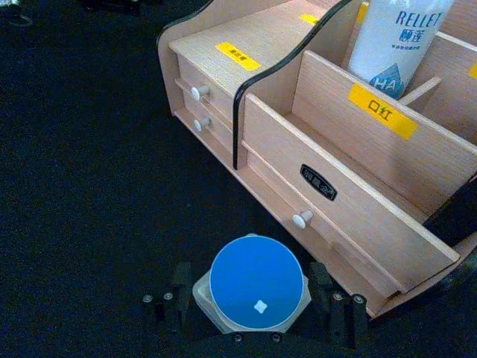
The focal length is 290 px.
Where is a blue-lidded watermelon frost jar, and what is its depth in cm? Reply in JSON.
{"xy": [258, 281], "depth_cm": 16.5}
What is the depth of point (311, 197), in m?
0.208
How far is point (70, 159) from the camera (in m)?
0.288
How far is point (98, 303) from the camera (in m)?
0.209
